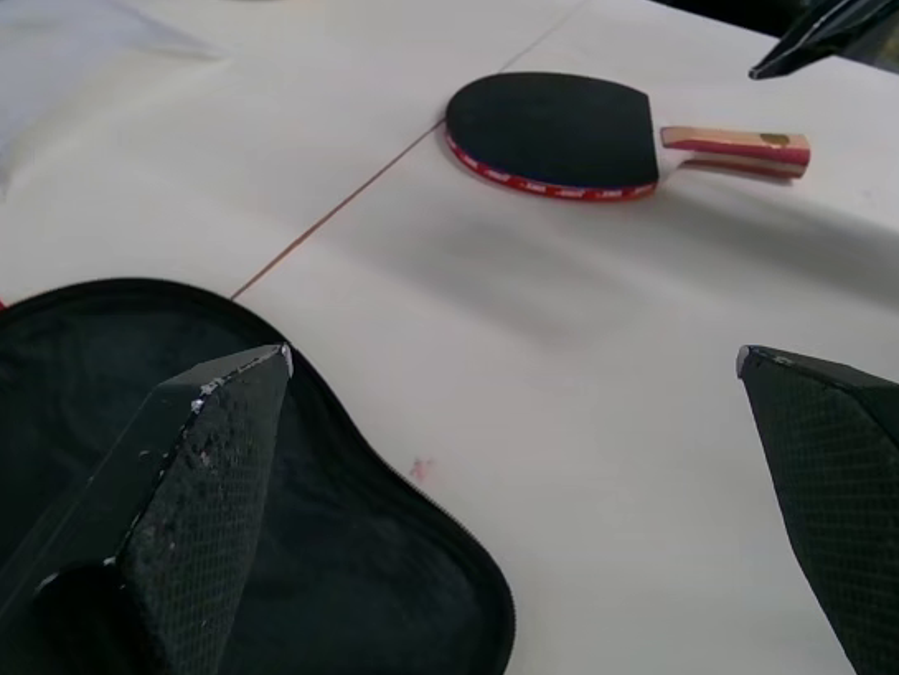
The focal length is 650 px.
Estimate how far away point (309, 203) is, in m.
0.377
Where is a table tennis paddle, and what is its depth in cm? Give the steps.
Location: (548, 134)
Edge pixels: (445, 119), (804, 171)
Apparent size = √((804 - 445)² + (171 - 119)²) = 363 px
Physical size ≈ 24.3 cm
Distance = focal length × physical size / apparent size = 650 × 24.3 / 363 = 43.5 cm
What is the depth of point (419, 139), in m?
0.436
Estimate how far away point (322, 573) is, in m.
0.232
